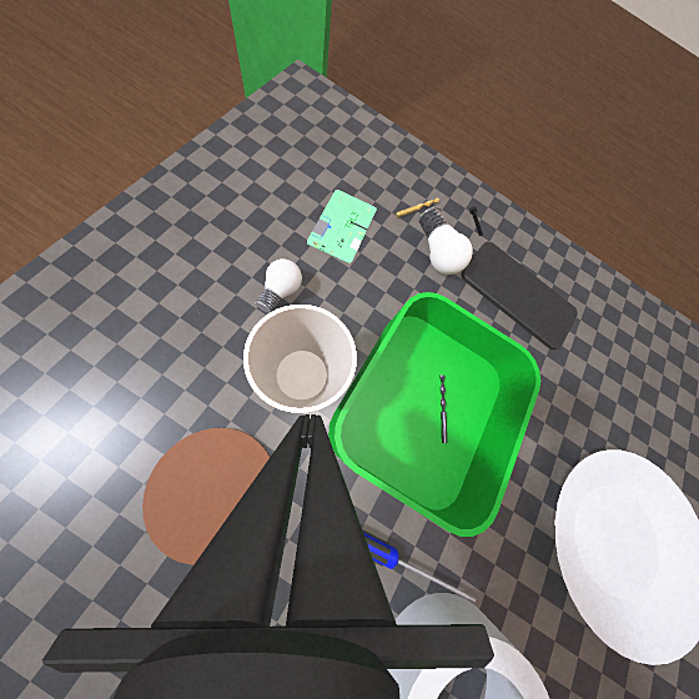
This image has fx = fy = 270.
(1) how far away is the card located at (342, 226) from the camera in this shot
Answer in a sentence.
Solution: That's 12.0 inches.
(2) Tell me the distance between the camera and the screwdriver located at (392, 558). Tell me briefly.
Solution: Depth: 8.4 inches.
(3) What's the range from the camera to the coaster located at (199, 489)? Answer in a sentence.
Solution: The depth is 8.4 inches.
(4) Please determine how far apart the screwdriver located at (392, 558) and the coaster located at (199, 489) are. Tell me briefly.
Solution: ~6.4 inches
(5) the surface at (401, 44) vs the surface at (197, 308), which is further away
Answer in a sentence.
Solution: The surface at (401, 44) is the farther one.
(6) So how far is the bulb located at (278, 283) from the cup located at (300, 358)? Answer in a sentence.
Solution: I get 2.8 inches.
